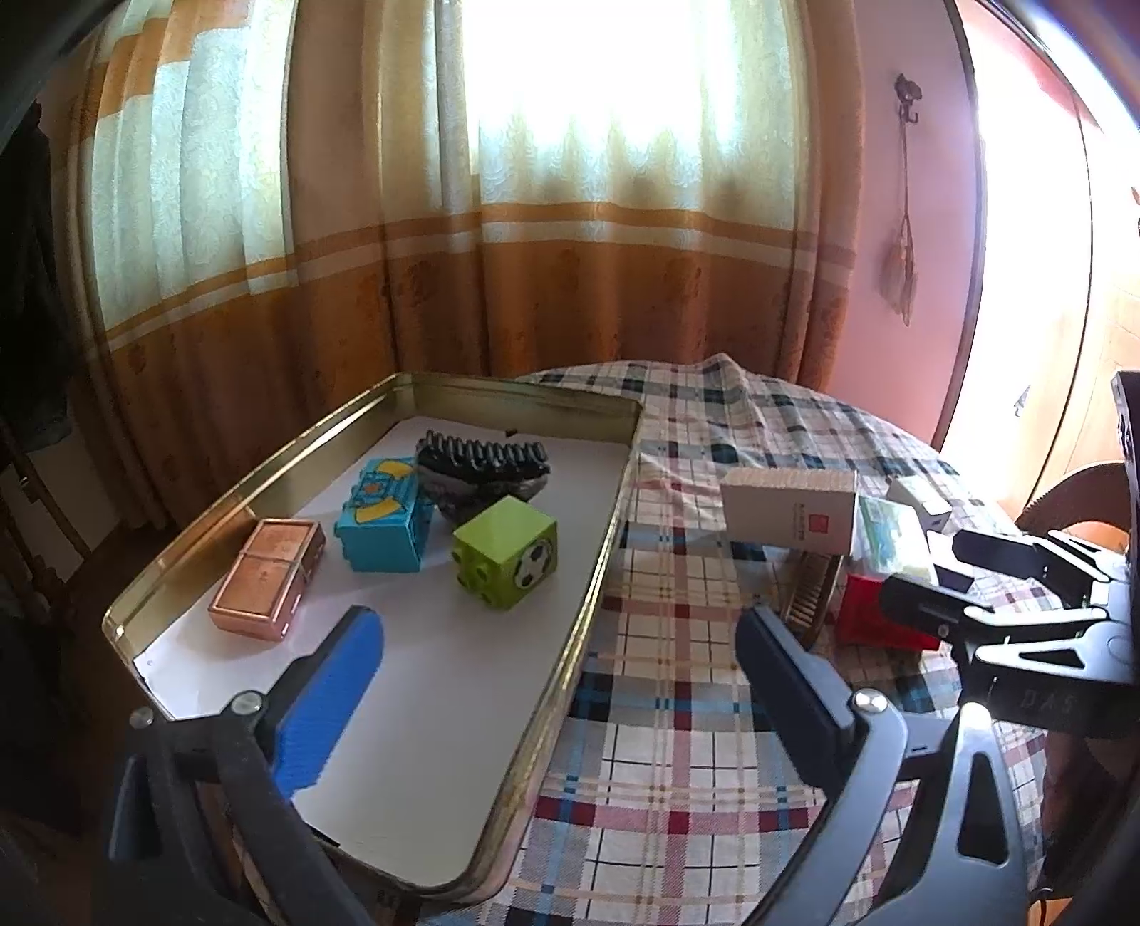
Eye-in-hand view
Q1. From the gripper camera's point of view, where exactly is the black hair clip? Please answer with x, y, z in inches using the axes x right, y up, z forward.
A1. (-1.4, 0.3, 8.6)

